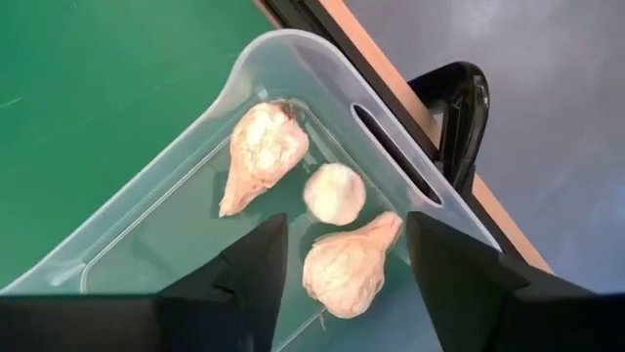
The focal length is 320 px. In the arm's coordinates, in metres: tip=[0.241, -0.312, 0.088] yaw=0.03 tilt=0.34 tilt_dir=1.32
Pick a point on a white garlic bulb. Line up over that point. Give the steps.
White garlic bulb: pixel (335, 195)
Spot straight below the gripper: (321, 208)
Gap right in the image: about 0.006 m
Gap up in the image: about 0.008 m
Image right, in the arm's axes = (cos(yaw), sin(yaw)) = (cos(0.03), sin(0.03)) = (1.000, 0.030)
Image up, in the arm's axes = (-sin(yaw), cos(yaw)) = (-0.030, 1.000)
Move = gap right * image right + gap up * image up = 0.006 * (1.000, 0.030) + 0.008 * (-0.030, 1.000) = (0.006, 0.008) m
New position = tip + move = (0.241, -0.312) + (0.006, 0.008) = (0.247, -0.304) m
Distance to move = sqrt(0.006^2 + 0.008^2) = 0.010 m
Lined up to begin with (within 0.02 m)? 0.010 < 0.02, so yes
